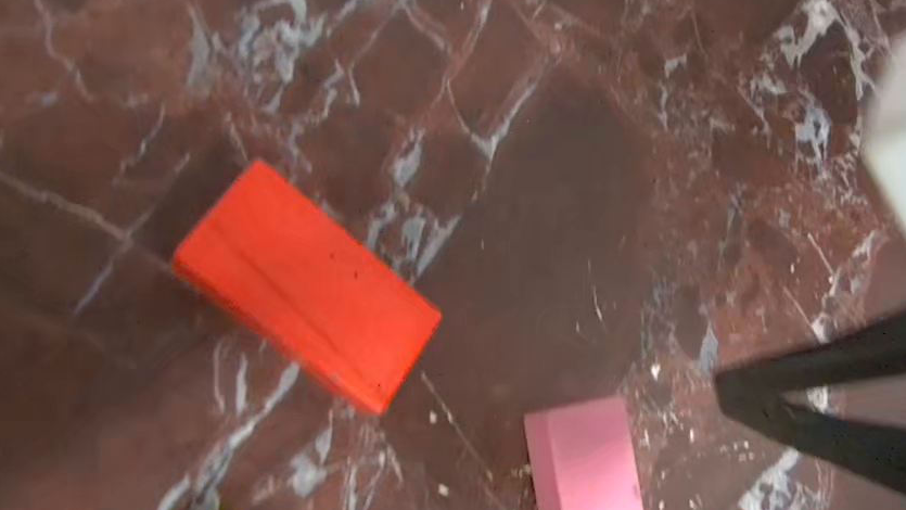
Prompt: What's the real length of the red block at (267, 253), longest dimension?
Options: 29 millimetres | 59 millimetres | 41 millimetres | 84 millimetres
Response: 59 millimetres

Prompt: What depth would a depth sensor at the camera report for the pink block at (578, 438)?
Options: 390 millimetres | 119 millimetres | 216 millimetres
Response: 216 millimetres

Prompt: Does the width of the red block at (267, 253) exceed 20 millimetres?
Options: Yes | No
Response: Yes

